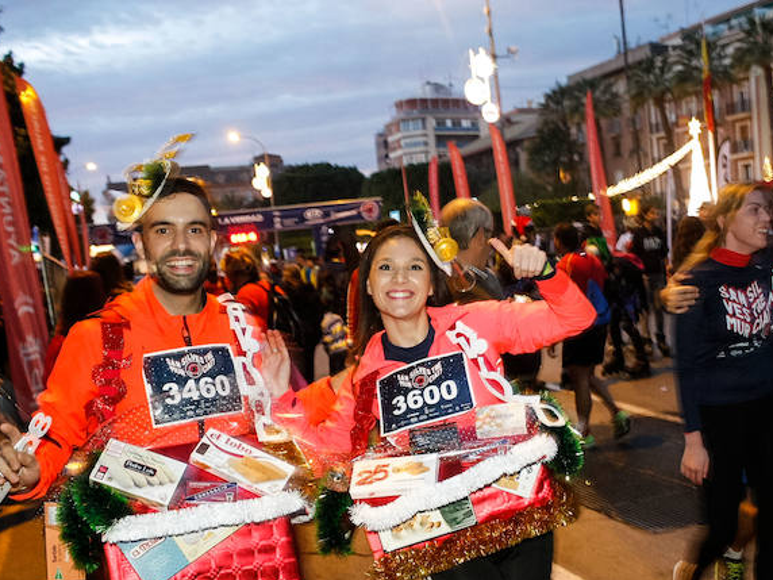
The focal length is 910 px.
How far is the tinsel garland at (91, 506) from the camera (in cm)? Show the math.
Endpoints: (101, 452), (87, 575)
Physical size ≈ 33.2 cm
Size in the image = sqrt((101 - 87)^2 + (575 - 452)^2) = 124 px
Distance from the camera = focal length * physical size / size in the image = 910 * 33.2 / 124 = 243.6 cm
